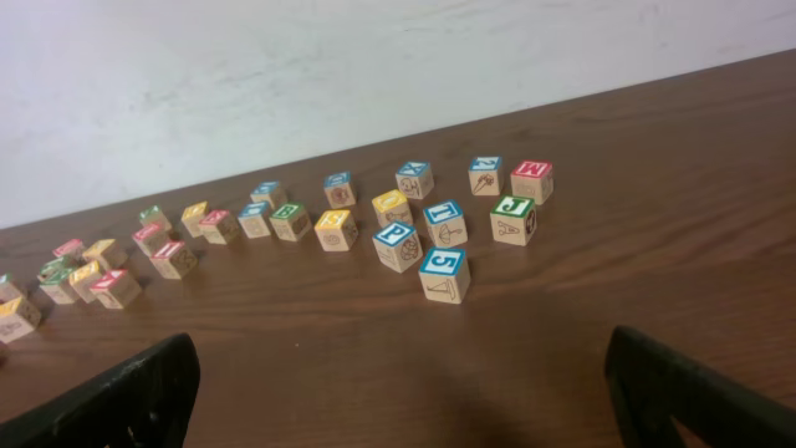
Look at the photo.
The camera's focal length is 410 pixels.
### Which side of the frame, left or right, would you cut away to lose the block at (x=445, y=268) while keeping the red-rimmed cube at (x=117, y=290)?
right

### If the camera photo were rotated 180 degrees, which side of the block at (x=445, y=268) would the red-rimmed cube at (x=117, y=290) appear on: left or right?
right

